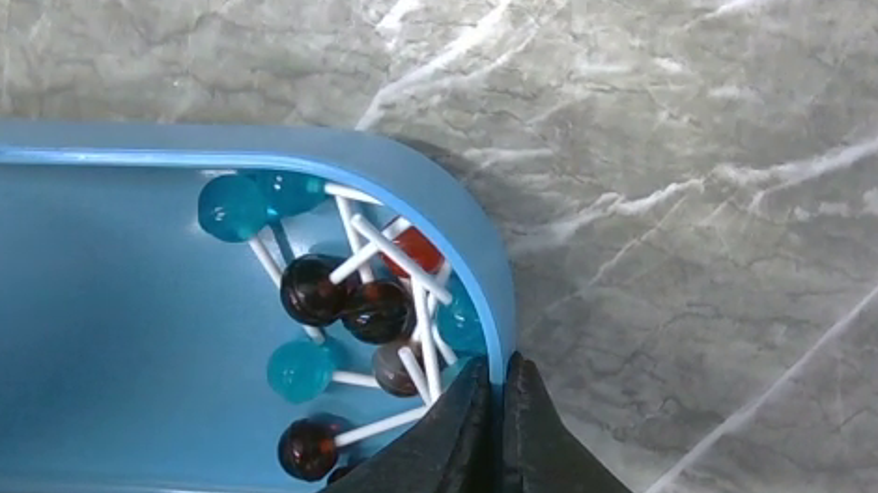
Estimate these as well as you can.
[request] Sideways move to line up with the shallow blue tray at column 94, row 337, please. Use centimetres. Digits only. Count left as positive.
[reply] 10.2
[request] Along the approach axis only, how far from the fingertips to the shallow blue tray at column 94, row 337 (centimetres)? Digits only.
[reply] 2.4
